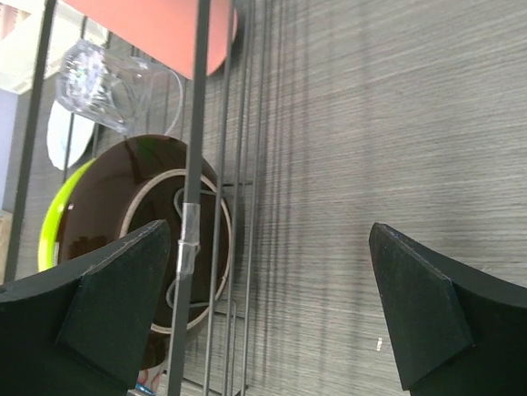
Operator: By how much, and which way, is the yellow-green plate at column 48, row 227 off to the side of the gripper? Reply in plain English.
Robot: The off-center distance of the yellow-green plate from the gripper centerline is 136 millimetres left.
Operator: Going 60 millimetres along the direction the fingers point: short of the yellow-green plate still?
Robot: nope
